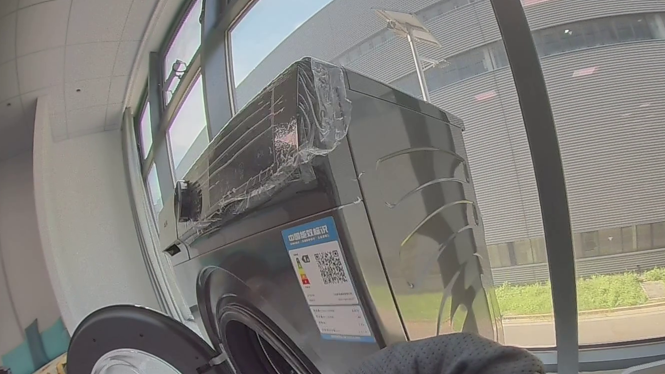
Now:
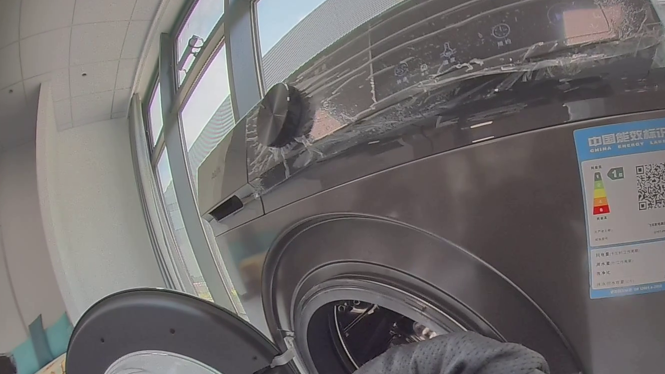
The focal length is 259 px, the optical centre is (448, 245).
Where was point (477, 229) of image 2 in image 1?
[263, 285]
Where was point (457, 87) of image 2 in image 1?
[232, 204]
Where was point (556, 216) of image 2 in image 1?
[288, 283]
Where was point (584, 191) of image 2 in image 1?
[294, 269]
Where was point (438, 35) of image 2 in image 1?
[226, 166]
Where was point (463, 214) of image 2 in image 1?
[256, 276]
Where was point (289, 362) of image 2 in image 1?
[224, 362]
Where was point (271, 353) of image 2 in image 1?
[209, 355]
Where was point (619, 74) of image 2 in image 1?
[291, 190]
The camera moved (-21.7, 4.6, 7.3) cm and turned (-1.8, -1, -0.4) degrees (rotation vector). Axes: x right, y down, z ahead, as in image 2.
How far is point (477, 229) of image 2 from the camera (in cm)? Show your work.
Same point in image 1: (263, 285)
Lens distortion: too large to triangulate
Depth by eye ≈ 17.7 cm
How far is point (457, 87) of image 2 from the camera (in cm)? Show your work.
Same point in image 1: (232, 204)
Lens distortion: too large to triangulate
Depth by eye ≈ 14.1 cm
